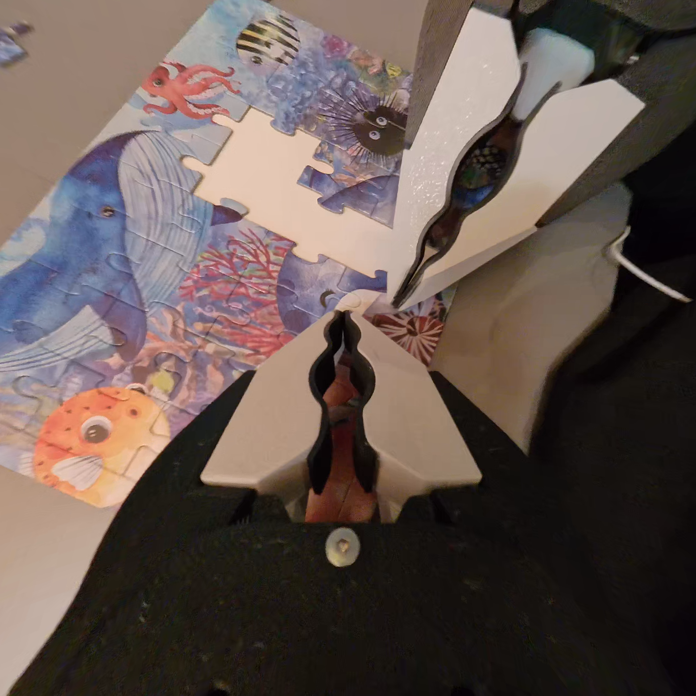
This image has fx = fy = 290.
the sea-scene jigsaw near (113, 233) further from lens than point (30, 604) yes
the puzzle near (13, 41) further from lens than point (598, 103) yes
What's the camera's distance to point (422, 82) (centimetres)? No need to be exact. about 10 cm
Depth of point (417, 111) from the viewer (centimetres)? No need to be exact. about 11 cm
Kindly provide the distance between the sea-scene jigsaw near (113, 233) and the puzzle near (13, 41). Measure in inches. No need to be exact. about 5 in
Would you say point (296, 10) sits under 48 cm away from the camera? yes
